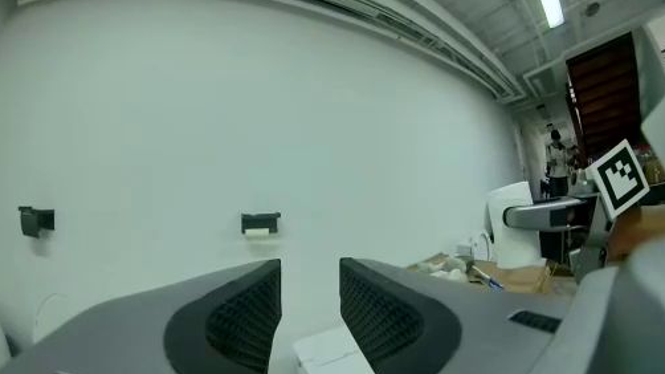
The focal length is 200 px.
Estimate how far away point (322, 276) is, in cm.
103.0
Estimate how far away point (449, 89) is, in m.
1.936
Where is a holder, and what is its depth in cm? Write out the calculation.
Location: (261, 222)
Opposite edges: (241, 225), (277, 224)
Span in the image = √((277 - 241)² + (225 - 224)²) = 36 px
Physical span ≈ 17.8 cm
Distance from the camera = focal length × physical span / span in the image = 200 × 17.8 / 36 = 98.9 cm
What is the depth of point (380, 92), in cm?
146.2
